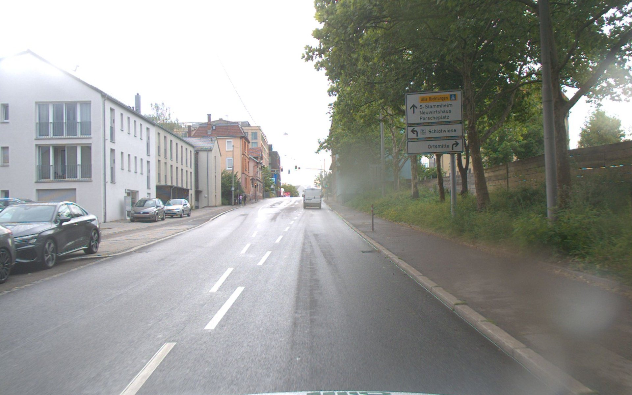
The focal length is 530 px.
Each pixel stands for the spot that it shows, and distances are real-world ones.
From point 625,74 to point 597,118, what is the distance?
178 feet

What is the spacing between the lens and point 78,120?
35.3 metres

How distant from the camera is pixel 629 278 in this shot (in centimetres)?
751

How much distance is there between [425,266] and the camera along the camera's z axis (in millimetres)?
10986

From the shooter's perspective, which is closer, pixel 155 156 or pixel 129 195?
pixel 129 195

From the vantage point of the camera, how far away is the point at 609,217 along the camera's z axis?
38.9 feet

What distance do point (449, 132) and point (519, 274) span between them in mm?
10120

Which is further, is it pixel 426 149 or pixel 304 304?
pixel 426 149

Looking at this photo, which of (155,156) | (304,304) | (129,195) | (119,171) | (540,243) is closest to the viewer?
(304,304)

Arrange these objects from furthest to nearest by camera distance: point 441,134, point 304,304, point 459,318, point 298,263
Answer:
1. point 441,134
2. point 298,263
3. point 304,304
4. point 459,318

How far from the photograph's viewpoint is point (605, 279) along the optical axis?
811cm

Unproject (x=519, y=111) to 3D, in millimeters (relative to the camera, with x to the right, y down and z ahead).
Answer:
(9548, -3825, 25630)

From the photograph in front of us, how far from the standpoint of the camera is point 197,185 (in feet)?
246

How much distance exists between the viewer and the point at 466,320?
269 inches

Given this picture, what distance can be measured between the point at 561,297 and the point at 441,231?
438 inches

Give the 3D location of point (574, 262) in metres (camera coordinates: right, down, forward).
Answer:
(4.64, 1.19, 9.73)

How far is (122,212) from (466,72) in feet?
89.0

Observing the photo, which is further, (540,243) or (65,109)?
(65,109)

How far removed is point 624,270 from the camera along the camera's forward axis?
798cm

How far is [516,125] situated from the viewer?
28540 millimetres

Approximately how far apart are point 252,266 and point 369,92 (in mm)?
13049

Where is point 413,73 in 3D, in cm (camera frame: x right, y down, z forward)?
(369, -461, 2124)

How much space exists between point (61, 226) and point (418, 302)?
8.92 meters
